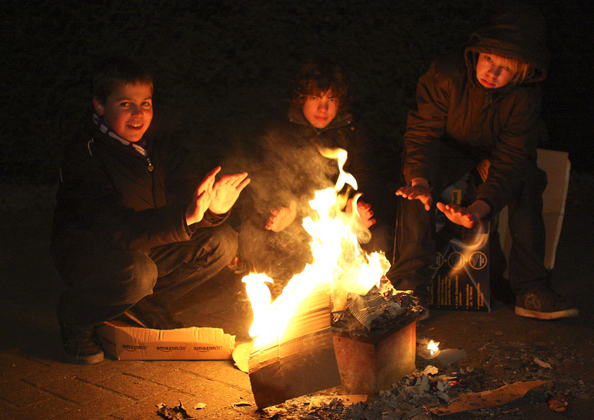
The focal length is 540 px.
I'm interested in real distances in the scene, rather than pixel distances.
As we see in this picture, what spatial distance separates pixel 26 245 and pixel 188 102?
307cm

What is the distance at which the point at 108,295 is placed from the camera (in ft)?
10.7

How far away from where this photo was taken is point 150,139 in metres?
3.79

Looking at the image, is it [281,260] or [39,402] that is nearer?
[39,402]

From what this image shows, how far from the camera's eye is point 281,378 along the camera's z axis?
2.67 meters

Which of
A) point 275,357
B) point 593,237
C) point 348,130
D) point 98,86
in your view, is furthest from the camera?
point 593,237

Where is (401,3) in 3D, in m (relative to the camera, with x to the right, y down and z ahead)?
(1.43, -2.83, 7.44)

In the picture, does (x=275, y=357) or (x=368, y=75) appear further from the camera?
(x=368, y=75)

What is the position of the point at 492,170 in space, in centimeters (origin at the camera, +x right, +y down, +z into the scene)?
(142, -28, 393)

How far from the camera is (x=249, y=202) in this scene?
14.8 ft

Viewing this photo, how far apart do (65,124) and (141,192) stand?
4.74 meters

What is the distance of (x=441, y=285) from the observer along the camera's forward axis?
4168mm

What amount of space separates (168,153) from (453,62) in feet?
7.22

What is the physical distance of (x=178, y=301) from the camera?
426cm

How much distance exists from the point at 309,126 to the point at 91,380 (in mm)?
2476

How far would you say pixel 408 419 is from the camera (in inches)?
102

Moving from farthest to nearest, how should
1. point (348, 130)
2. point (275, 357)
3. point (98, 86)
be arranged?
point (348, 130) → point (98, 86) → point (275, 357)

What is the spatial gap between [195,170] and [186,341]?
4091 millimetres

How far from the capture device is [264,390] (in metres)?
2.68

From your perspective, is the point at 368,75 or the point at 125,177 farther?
the point at 368,75

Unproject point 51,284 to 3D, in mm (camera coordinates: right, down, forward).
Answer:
(-2117, 638, 4680)

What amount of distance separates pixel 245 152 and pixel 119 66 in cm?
150

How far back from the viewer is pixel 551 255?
4262 millimetres
